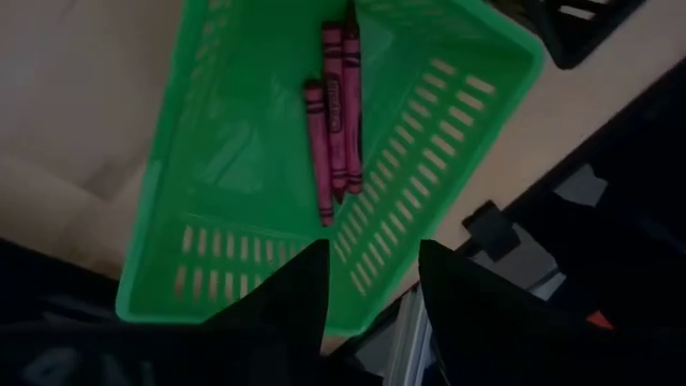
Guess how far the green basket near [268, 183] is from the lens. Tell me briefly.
Looks like 0.182 metres.
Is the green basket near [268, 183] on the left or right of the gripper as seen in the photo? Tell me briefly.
Left!
